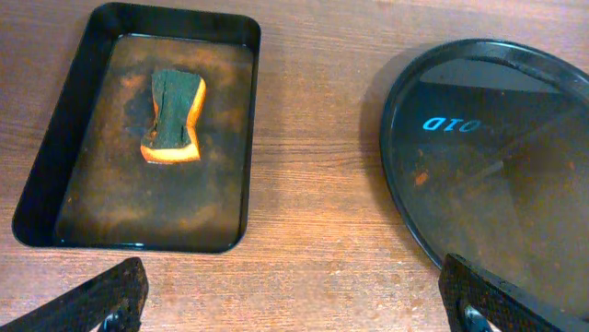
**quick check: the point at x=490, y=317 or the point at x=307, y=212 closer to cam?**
point at x=490, y=317

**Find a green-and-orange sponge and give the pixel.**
x=175, y=115

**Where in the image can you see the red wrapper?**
not visible

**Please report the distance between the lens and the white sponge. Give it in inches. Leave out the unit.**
not in frame

